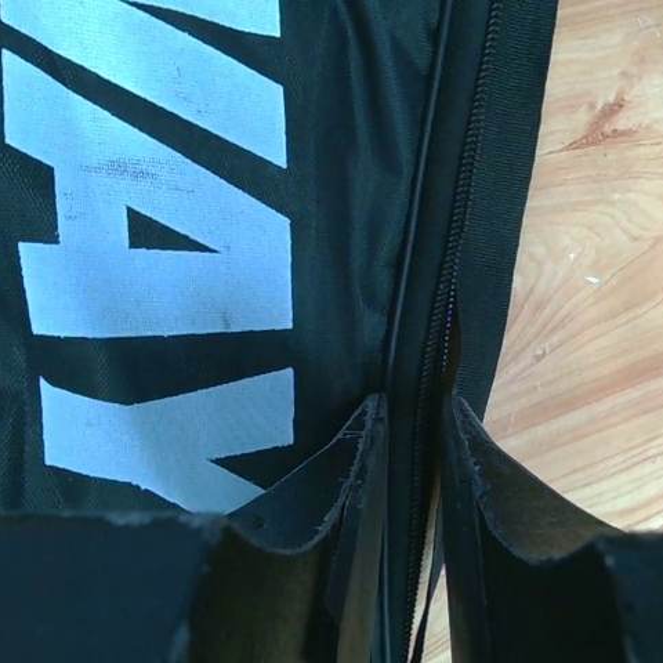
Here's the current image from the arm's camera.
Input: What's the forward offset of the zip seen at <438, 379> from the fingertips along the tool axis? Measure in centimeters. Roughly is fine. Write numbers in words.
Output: One centimetre
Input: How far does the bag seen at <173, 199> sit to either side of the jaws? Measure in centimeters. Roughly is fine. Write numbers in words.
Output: Left five centimetres
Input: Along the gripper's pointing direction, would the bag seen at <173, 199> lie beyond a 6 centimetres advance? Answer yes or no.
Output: No
